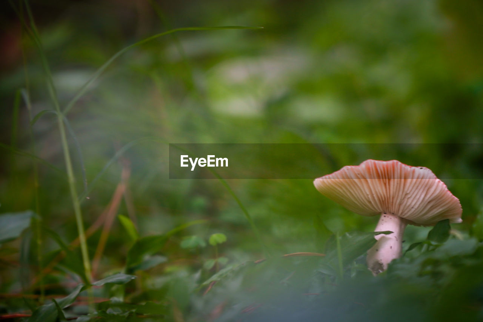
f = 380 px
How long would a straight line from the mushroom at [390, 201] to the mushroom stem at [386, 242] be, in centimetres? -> about 1.9 cm
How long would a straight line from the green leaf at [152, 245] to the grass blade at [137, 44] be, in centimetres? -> about 10.3 cm
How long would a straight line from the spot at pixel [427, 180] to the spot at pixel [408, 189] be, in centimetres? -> about 1.1 cm
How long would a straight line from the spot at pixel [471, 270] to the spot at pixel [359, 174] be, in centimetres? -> about 5.5 cm
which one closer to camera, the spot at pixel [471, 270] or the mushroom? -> the spot at pixel [471, 270]
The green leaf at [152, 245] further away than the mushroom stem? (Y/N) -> Y
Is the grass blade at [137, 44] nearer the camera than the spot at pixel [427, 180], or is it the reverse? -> the spot at pixel [427, 180]
